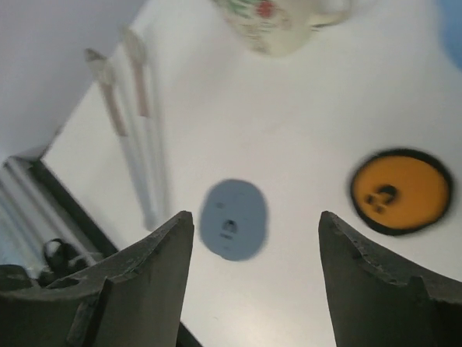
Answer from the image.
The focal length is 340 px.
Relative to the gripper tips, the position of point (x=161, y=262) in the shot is lower.
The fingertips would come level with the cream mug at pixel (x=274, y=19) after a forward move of 25 cm.
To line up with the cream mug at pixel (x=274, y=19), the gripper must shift right.
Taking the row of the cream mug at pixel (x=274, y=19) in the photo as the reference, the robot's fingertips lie below it.
